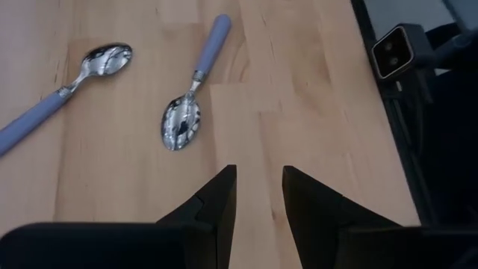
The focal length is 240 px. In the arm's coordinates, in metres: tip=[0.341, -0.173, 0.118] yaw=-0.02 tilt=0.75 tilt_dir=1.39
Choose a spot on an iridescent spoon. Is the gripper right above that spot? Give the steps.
Iridescent spoon: at (105, 60)
Where the gripper would land: (231, 208)
Offset right in the image ≈ -0.132 m
Offset up in the image ≈ 0.138 m
Image right, in the arm's axes = (cos(yaw), sin(yaw)) = (cos(-0.02), sin(-0.02)) = (1.000, -0.020)
Image up, in the arm's axes = (-sin(yaw), cos(yaw)) = (0.020, 1.000)
Move = offset right × image right + offset up × image up = -0.132 × (1.000, -0.020) + 0.138 × (0.020, 1.000) = (-0.129, 0.141) m
Target = tip + move = (0.341, -0.173) + (-0.129, 0.141) = (0.212, -0.032) m
Distance to move = √((-0.129)² + 0.141²) = 0.191 m
Lined up (within 0.02 m)? 0.191 ≥ 0.02, so no
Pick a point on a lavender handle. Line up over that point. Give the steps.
Lavender handle: at (17, 130)
Where the gripper would land: (231, 208)
Offset right in the image ≈ -0.192 m
Offset up in the image ≈ 0.061 m
Image right, in the arm's axes = (cos(yaw), sin(yaw)) = (cos(-0.02), sin(-0.02)) = (1.000, -0.020)
Image up, in the arm's axes = (-sin(yaw), cos(yaw)) = (0.020, 1.000)
Move = offset right × image right + offset up × image up = -0.192 × (1.000, -0.020) + 0.061 × (0.020, 1.000) = (-0.191, 0.065) m
Target = tip + move = (0.341, -0.173) + (-0.191, 0.065) = (0.150, -0.108) m
Distance to move = √((-0.191)² + 0.065²) = 0.202 m
Lined up before moving (within 0.02 m)? 0.202 ≥ 0.02, so no
